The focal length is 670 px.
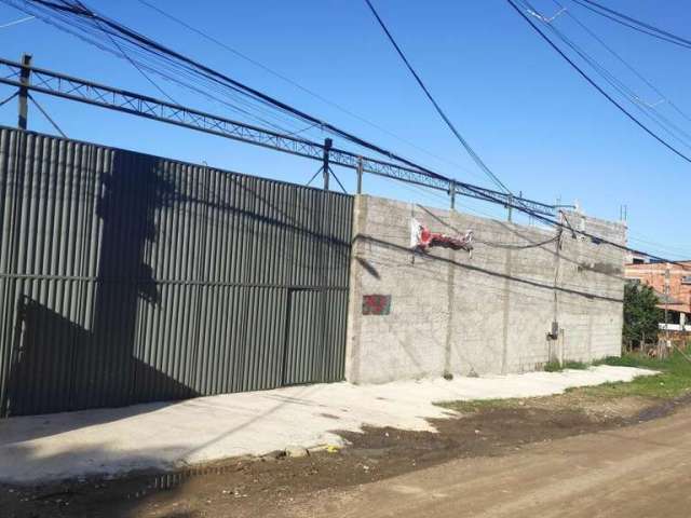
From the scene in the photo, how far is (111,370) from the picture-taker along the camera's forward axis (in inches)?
451

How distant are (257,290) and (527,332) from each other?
12.0 m

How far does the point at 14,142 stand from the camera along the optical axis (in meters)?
10.1

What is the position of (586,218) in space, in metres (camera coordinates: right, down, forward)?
(9.67, -1.62, 26.97)

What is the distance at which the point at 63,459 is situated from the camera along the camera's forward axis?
27.2ft

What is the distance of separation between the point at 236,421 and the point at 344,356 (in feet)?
17.4

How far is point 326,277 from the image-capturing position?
15.6 metres

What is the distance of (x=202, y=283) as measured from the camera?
12.9m

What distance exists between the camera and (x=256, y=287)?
14.0m

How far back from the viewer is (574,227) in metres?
26.1

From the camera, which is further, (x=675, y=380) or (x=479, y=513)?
(x=675, y=380)

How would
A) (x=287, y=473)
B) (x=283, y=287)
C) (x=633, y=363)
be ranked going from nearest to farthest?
(x=287, y=473)
(x=283, y=287)
(x=633, y=363)

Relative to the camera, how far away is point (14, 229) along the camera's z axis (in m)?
10.1

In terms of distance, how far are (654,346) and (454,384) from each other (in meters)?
20.7

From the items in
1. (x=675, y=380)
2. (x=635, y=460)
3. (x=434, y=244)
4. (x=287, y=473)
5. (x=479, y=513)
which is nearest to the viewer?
(x=479, y=513)

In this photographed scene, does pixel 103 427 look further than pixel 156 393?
No

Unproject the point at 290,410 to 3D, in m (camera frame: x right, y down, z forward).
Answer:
(-1.01, 2.82, 12.51)

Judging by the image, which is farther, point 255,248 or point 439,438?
point 255,248

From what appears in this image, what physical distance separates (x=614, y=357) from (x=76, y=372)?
2394 cm

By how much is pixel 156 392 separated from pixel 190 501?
202 inches

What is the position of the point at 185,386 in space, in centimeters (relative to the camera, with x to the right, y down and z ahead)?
(-301, 240, 1262)

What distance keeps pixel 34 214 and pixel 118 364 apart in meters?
2.91

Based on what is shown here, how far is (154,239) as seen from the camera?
12.1m
